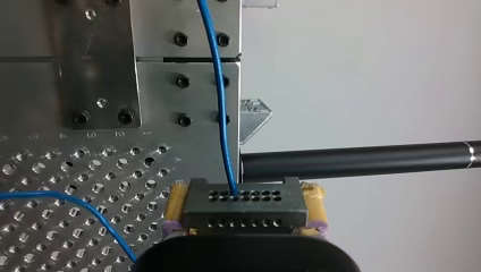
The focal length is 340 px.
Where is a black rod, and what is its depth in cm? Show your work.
Position in the image: (310, 164)
Edge pixels: (361, 147), (362, 174)
Size in pixels = √((362 − 361)² + (174 − 147)²) = 27 px
Real size ≈ 2.7 cm
Depth = focal length × real size ÷ size in pixels = 340 × 2.7 ÷ 27 = 34.0 cm
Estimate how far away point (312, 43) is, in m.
0.302
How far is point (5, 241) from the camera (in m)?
0.272
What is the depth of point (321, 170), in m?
0.337
